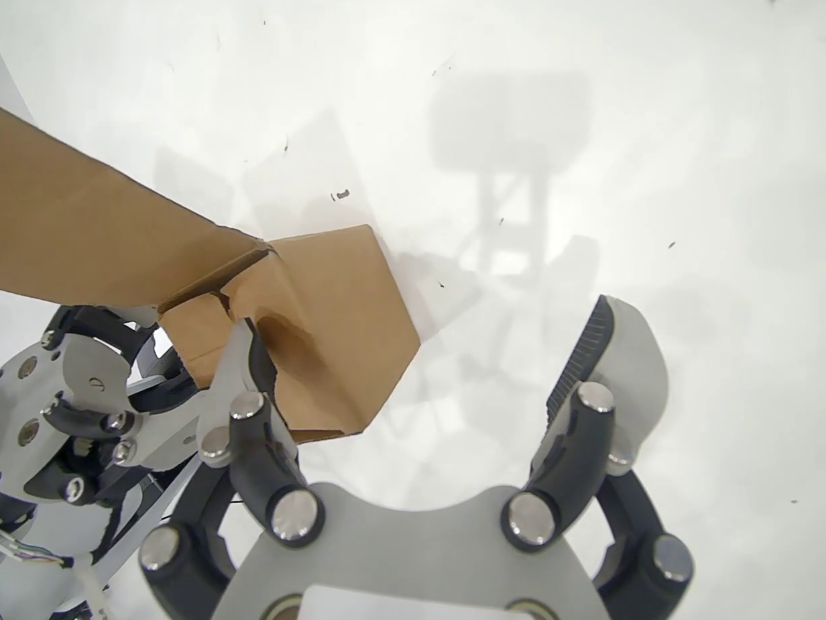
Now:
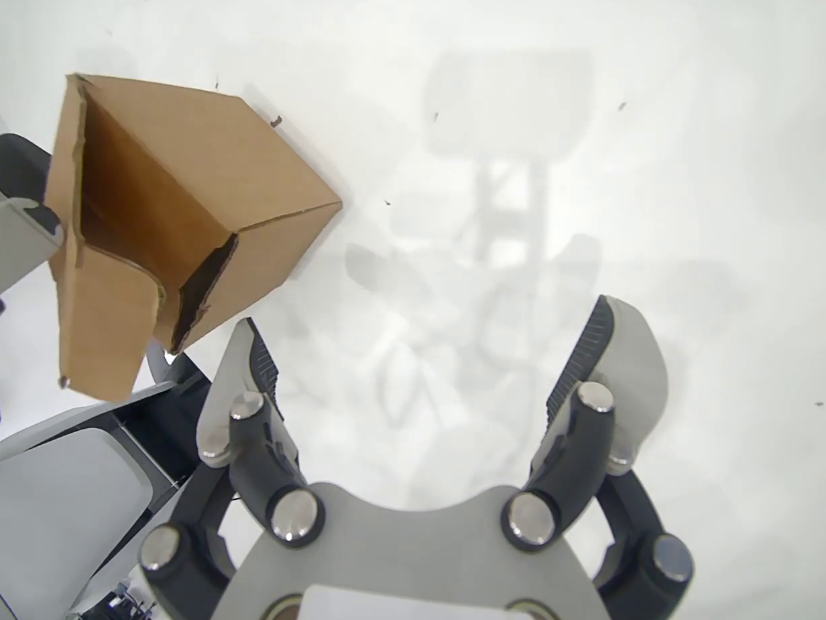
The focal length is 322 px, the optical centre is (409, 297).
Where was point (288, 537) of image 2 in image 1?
on the gripper
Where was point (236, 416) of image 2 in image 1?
on the gripper
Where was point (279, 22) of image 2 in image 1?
[361, 106]
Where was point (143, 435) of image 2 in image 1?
hidden
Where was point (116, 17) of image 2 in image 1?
[182, 55]
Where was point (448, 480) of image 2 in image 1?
hidden
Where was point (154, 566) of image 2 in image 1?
on the gripper
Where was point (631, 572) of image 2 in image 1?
on the gripper
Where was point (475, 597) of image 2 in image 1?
on the gripper
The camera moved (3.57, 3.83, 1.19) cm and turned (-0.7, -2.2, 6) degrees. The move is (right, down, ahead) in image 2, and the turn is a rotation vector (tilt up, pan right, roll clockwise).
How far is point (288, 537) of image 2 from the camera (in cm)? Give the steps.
In image 1: it moves with the camera, so can't triangulate
Depth ≈ 5.0 cm
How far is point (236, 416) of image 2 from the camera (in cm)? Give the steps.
In image 1: it moves with the camera, so can't triangulate
Depth ≈ 7.6 cm
